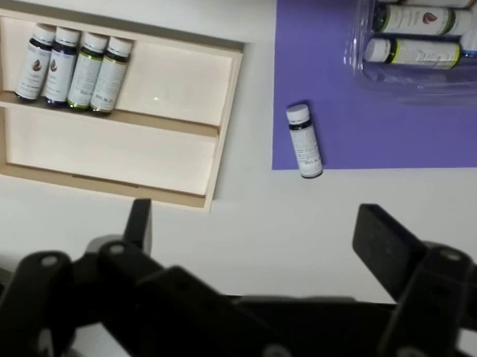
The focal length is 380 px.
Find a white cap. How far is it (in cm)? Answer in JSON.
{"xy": [121, 45], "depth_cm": 37.2}
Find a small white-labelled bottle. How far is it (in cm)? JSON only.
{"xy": [300, 127], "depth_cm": 39.0}
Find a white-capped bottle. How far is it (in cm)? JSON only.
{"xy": [91, 55], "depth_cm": 37.8}
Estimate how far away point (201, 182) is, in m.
0.444
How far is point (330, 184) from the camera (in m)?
0.435
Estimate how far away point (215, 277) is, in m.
0.502
